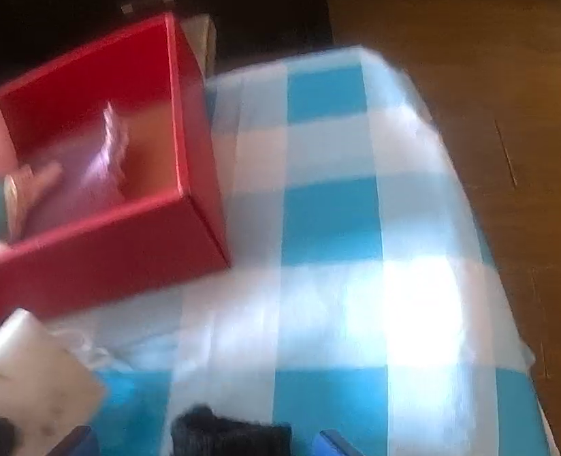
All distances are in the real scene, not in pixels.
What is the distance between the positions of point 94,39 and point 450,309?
0.760 meters

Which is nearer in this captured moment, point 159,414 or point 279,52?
point 159,414

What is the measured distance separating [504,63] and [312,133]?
554 millimetres

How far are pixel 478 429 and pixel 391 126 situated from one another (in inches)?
7.16

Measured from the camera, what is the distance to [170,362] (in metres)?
0.249

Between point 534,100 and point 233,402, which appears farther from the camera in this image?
point 534,100

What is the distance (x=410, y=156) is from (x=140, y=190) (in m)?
0.171

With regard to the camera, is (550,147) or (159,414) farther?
(550,147)

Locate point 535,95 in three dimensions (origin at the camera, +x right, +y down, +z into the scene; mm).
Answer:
(374, -205, 661)

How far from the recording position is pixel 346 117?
0.320 m

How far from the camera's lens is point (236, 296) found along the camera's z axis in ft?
0.863

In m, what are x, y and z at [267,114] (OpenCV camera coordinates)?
(-0.007, -0.077, 0.341)

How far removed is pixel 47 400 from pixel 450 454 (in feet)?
0.586

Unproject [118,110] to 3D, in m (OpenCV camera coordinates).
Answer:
(-0.122, -0.095, 0.376)

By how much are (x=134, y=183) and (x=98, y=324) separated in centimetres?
10.3

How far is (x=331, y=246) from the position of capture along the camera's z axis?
0.267 metres

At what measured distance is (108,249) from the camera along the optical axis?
241mm

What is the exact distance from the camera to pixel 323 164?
300 mm

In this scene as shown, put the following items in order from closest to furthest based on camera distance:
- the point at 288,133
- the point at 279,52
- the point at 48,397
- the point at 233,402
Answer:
the point at 48,397
the point at 233,402
the point at 288,133
the point at 279,52

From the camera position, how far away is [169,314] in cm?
26.6

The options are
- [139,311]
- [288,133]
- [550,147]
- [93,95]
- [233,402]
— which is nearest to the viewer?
[233,402]

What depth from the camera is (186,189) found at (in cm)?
22.4

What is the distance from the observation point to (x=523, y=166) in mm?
591
